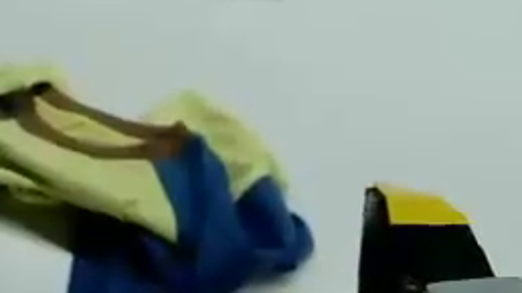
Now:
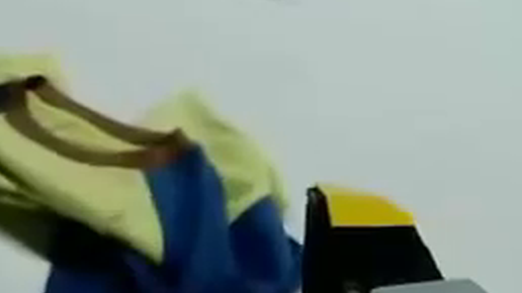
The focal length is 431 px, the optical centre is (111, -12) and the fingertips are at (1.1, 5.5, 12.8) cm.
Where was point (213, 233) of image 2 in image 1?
[220, 212]
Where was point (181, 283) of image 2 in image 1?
[196, 261]
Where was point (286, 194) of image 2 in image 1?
[285, 175]
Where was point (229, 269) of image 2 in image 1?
[238, 244]
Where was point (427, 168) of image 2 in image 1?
[417, 145]
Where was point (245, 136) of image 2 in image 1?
[244, 125]
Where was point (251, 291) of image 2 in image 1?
[259, 262]
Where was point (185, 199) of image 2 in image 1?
[192, 184]
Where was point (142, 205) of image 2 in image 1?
[154, 192]
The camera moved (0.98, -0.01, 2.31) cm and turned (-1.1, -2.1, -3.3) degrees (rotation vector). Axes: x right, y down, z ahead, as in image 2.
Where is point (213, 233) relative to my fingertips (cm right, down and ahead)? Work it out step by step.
Same point in image 1: (220, 212)
Lens distortion: too large to triangulate
Depth by eye ≈ 17.8 cm
Right of the camera ≈ 4.9 cm
Down from the camera ≈ 11.7 cm
From the fingertips = (right, down, depth) − fingertips = (4.9, 11.7, 17.8) − (1.1, 5.5, 12.8) = (3.8, 6.2, 5.0) cm
Between the fingers? no
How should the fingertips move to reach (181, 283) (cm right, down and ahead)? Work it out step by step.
Same point in image 1: (196, 261)
Lens distortion: too large to triangulate
Depth by eye ≈ 16.5 cm
Right of the camera ≈ 3.2 cm
Down from the camera ≈ 13.8 cm
From the fingertips = (right, down, depth) − fingertips = (3.2, 13.8, 16.5) − (1.1, 5.5, 12.8) = (2.1, 8.3, 3.7) cm
Between the fingers? no
